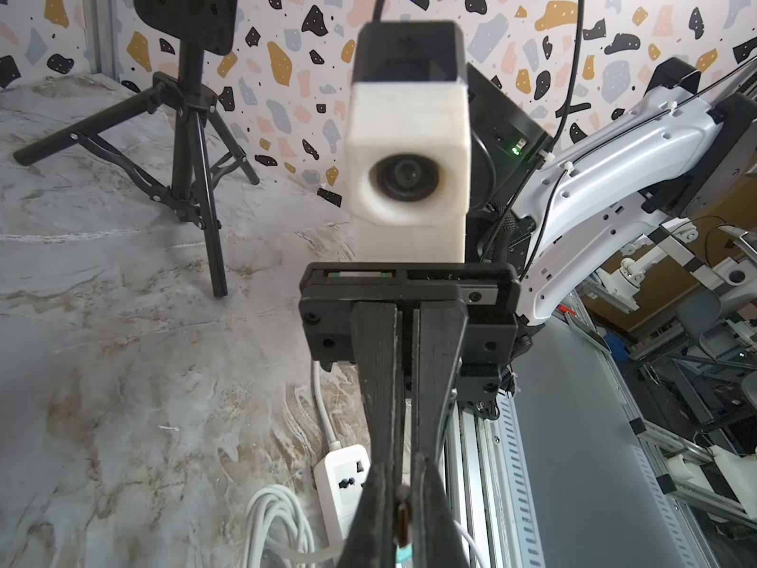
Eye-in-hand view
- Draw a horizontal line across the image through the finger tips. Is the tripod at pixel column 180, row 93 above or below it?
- Above
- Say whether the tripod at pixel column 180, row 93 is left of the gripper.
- Yes
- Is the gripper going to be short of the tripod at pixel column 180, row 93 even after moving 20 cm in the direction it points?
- Yes
